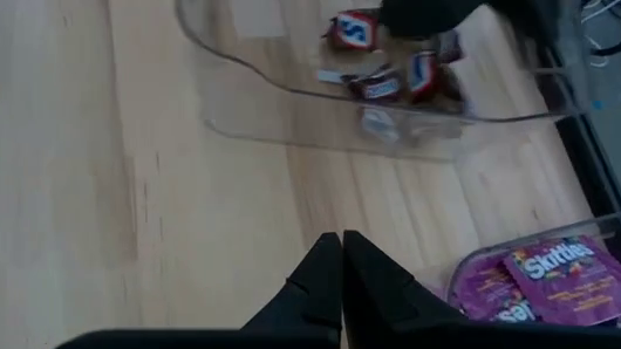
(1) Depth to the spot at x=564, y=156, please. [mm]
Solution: approx. 368 mm
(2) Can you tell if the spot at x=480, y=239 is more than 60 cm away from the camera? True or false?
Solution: false
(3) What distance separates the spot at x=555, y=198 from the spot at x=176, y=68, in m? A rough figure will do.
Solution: approx. 0.34 m
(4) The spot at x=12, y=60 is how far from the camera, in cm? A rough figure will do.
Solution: approx. 25 cm
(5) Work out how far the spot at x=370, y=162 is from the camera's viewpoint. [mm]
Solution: approx. 306 mm
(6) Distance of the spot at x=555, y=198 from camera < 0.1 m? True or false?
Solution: false
